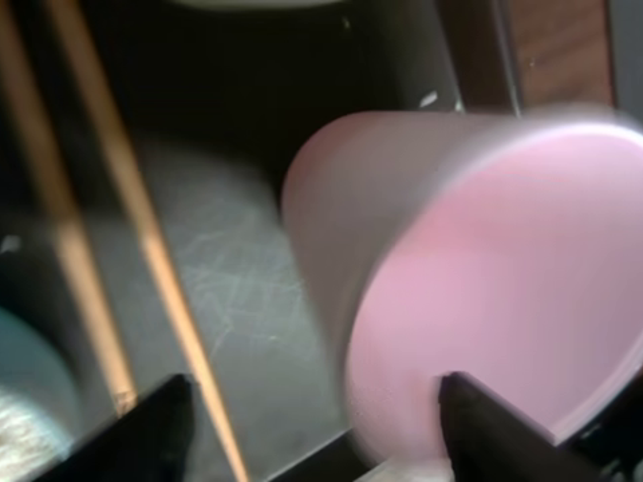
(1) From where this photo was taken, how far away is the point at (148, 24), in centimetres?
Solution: 11.5 centimetres
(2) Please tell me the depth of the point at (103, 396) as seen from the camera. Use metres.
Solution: 0.147 metres
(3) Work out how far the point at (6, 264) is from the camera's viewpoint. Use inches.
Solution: 4.8 inches
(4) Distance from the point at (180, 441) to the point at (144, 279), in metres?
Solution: 0.065 metres
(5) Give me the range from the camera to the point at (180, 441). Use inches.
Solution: 3.4 inches
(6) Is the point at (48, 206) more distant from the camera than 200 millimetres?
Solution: no
